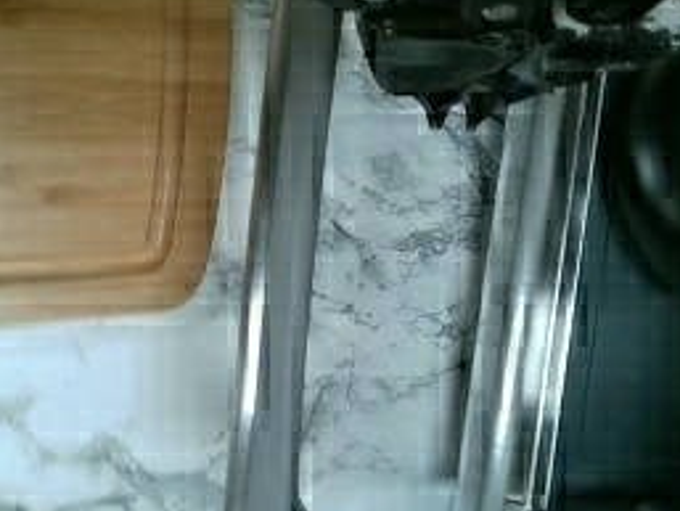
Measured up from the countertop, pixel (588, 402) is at 1.3 in.
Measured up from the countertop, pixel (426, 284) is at 0.0 in.
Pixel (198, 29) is 0.7 in above the countertop.
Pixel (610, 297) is 1.3 in above the countertop.
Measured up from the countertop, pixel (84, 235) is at 0.8 in.
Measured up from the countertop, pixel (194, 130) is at 0.8 in.
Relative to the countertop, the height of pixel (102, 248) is 0.8 in.
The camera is 12.0 in above the countertop.
